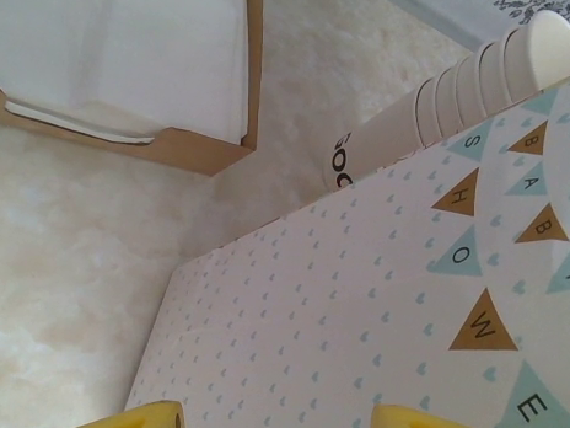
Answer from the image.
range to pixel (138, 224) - 0.315 meters
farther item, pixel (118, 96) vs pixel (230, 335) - pixel (118, 96)
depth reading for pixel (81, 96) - 0.264 meters
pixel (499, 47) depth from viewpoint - 0.292 meters
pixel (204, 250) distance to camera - 0.339 meters
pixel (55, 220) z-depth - 0.285 meters
